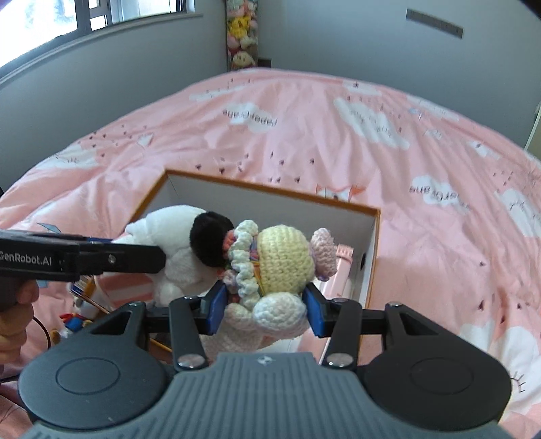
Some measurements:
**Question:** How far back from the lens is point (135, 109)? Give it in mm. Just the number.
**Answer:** 1385

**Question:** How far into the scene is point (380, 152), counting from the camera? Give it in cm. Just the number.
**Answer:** 54.4

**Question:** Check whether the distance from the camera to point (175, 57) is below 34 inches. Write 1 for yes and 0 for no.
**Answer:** 0

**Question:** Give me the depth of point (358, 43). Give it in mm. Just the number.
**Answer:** 1394

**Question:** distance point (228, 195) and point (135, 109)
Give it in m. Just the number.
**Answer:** 1.524

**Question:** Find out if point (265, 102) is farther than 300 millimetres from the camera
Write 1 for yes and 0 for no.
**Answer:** 1

